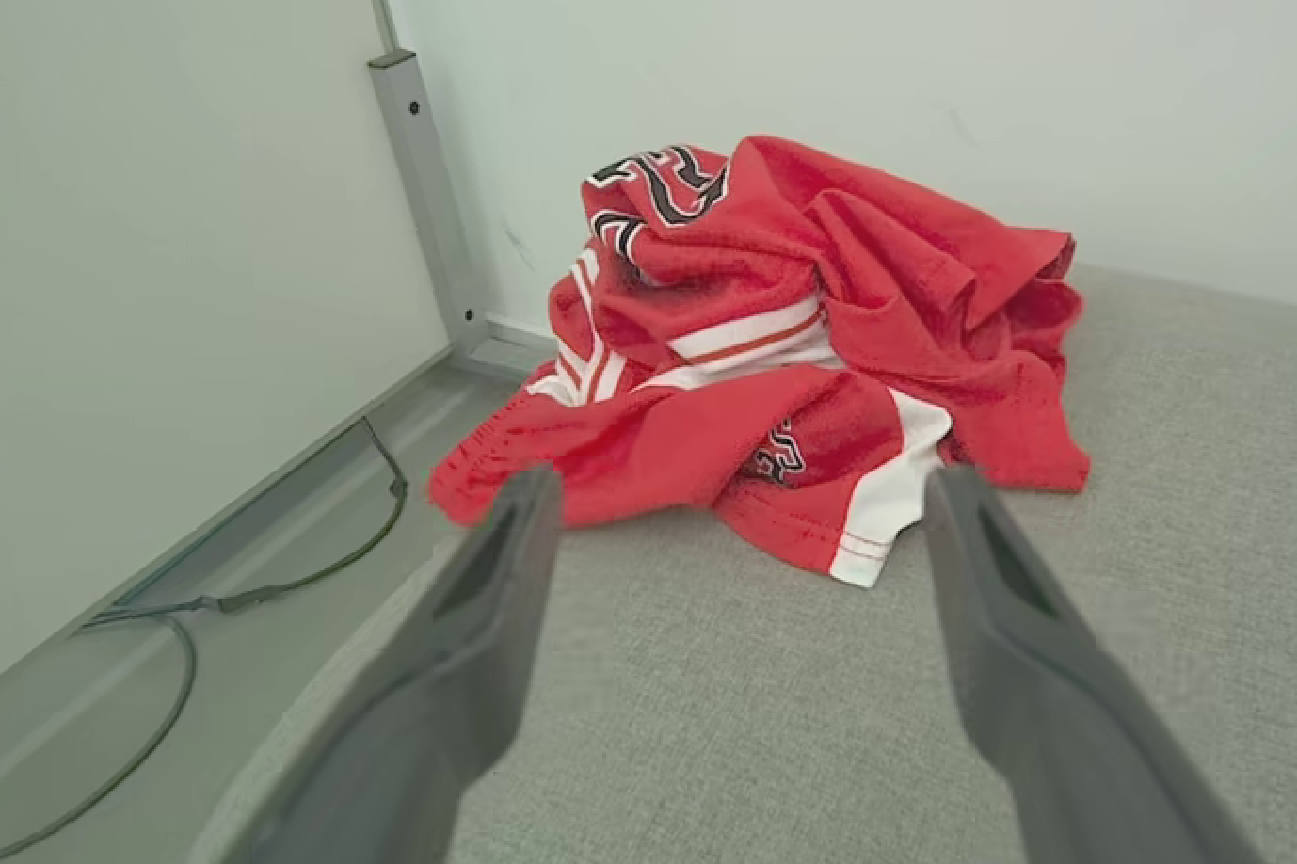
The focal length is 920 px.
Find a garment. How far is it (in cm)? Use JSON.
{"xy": [791, 332], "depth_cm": 34.0}
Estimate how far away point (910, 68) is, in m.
0.628
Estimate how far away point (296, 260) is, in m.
0.747
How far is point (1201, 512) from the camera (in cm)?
32.2
